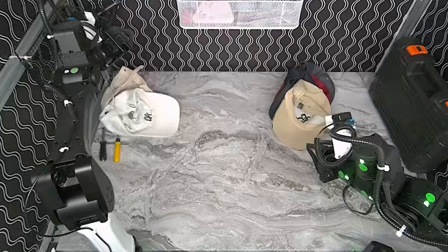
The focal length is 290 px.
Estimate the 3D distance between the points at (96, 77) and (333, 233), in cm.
75.6
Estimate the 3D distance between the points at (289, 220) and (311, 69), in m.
0.610
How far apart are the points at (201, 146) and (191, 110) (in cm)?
16.6
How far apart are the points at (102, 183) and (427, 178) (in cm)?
102.9
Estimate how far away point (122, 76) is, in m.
1.134
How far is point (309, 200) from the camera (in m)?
0.894
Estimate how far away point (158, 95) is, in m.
1.050
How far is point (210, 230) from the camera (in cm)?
83.5
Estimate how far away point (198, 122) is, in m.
1.072
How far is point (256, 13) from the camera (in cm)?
97.3
